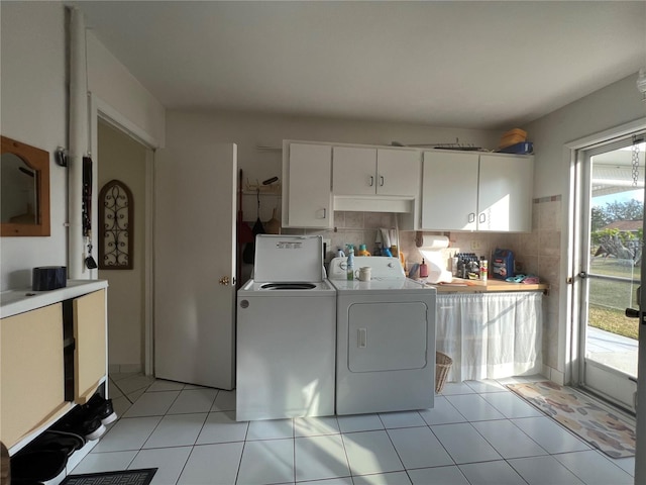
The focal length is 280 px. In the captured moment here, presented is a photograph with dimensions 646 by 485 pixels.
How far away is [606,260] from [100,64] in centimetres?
385

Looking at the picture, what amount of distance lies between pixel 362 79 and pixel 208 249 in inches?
68.6

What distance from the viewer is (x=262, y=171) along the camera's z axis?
104 inches

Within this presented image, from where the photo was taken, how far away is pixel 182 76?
2.00 meters

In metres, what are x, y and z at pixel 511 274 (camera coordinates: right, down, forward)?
(1.86, 0.31, 2.72)

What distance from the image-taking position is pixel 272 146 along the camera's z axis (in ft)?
8.55

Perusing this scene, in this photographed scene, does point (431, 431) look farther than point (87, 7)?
Yes

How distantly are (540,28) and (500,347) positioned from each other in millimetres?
2329

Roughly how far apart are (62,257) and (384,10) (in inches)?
82.2

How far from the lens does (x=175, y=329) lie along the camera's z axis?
230cm

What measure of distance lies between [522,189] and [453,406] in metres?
2.06

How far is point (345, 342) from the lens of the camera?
1.90 m

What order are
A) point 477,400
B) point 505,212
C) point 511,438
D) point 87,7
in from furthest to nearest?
1. point 505,212
2. point 477,400
3. point 511,438
4. point 87,7

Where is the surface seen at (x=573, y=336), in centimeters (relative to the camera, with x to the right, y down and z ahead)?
(216, 81, 237)

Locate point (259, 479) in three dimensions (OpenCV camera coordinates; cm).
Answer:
(-33, 123, 143)

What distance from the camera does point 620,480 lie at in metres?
1.45

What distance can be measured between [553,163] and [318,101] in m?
2.16

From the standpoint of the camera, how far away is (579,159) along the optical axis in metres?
2.32

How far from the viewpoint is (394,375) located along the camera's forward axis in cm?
196

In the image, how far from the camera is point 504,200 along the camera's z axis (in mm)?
2617

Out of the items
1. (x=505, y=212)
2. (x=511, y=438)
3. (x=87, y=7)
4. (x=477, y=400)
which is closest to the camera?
(x=87, y=7)

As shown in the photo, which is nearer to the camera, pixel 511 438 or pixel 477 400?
pixel 511 438
